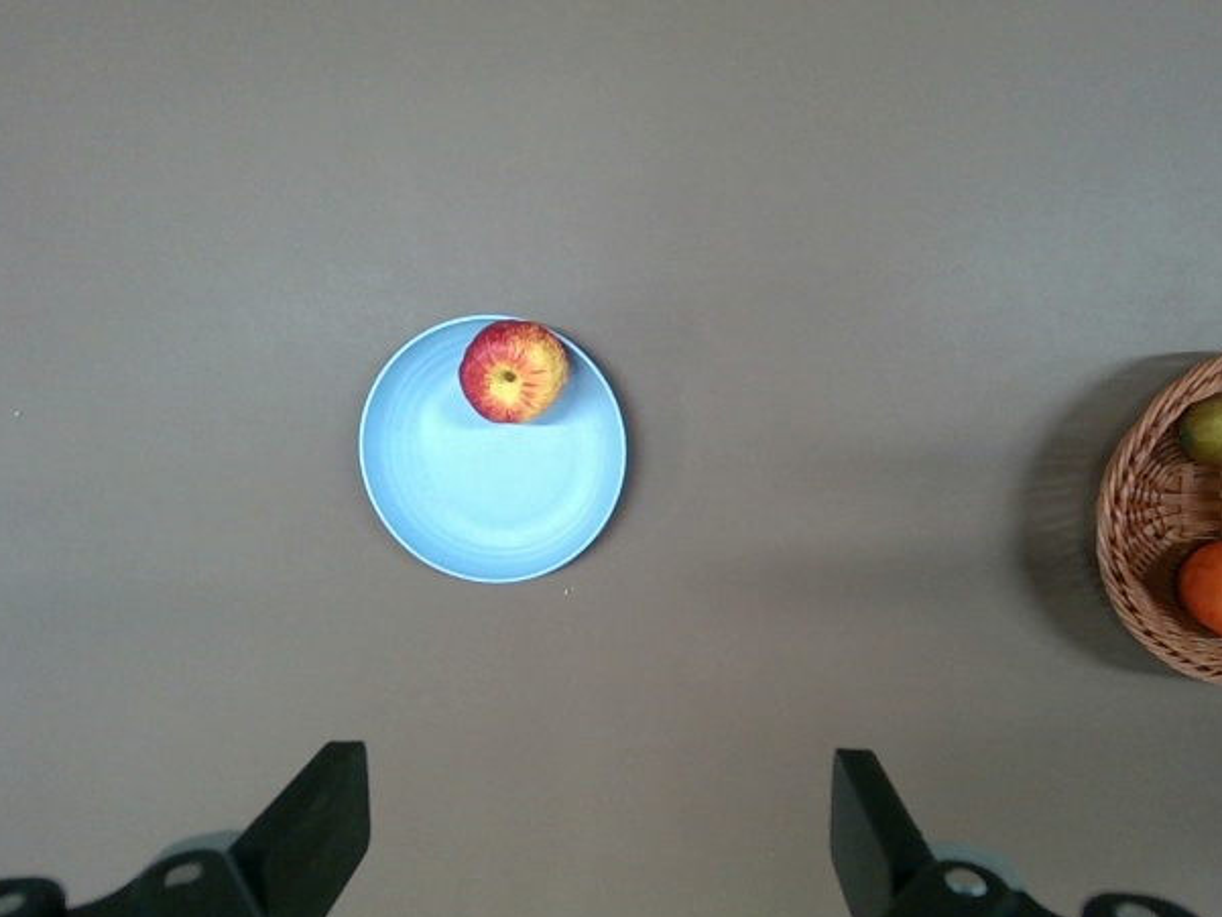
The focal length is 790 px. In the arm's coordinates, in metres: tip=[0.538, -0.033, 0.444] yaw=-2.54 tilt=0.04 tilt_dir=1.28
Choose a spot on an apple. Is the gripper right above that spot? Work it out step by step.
Apple: pixel (515, 360)
Going straight down, the gripper lands at: (655, 512)
Offset right in the image ≈ -0.089 m
Offset up in the image ≈ 0.114 m
Image right, in the arm's axes = (cos(yaw), sin(yaw)) = (cos(-2.54), sin(-2.54)) = (-0.824, -0.566)
Image up, in the arm's axes = (-sin(yaw), cos(yaw)) = (0.566, -0.824)
Move = offset right · image right + offset up · image up = -0.089 · (-0.824, -0.566) + 0.114 · (0.566, -0.824) = (0.138, -0.044) m
Goal = tip + move = (0.538, -0.033) + (0.138, -0.044) = (0.676, -0.077) m
Length of the move = √(0.138² + (-0.044)²) = 0.145 m
Lined up (within 0.02 m)? 0.145 ≥ 0.02, so no
